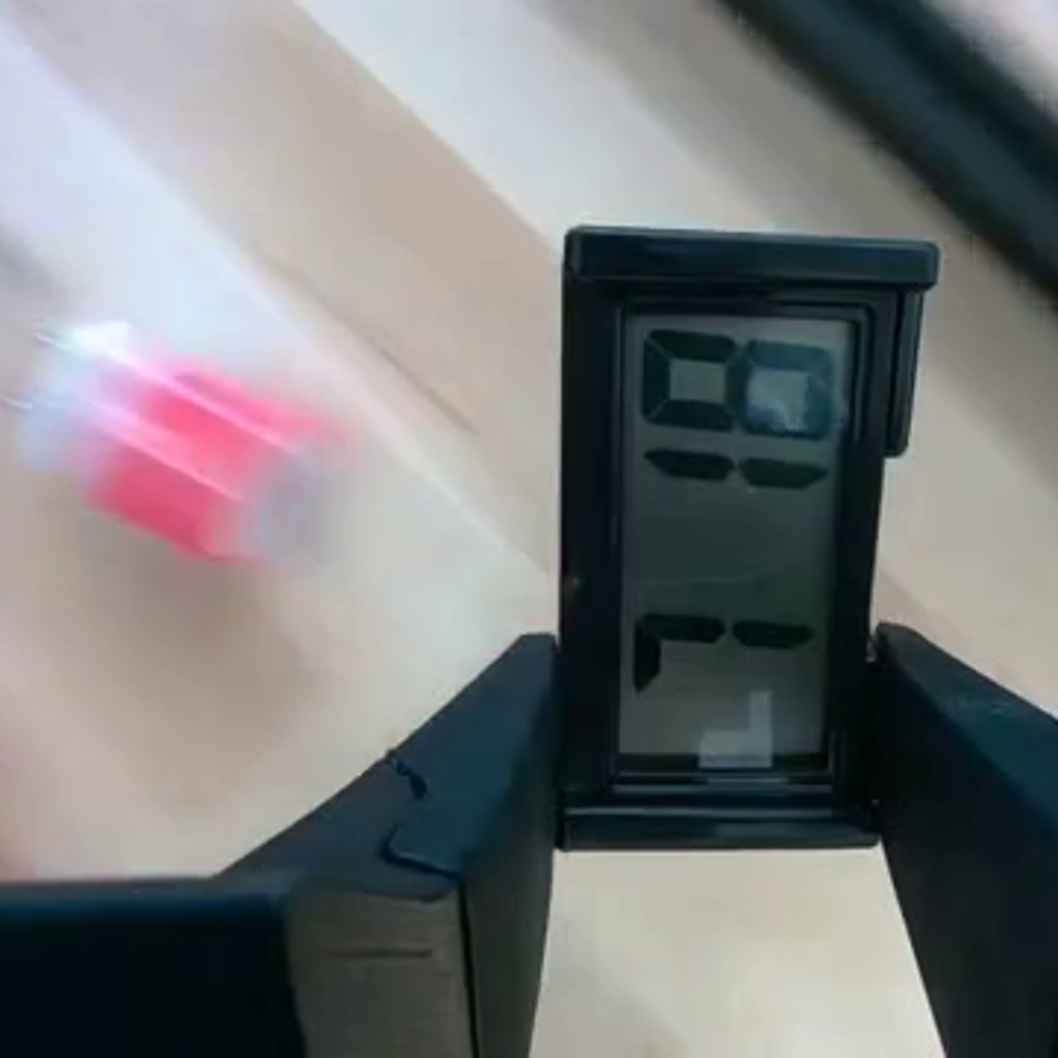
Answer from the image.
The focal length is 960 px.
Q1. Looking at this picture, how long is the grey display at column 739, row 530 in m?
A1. ~0.061 m

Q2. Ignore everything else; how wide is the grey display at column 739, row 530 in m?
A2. ~0.031 m

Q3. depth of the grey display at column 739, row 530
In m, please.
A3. ~0.096 m

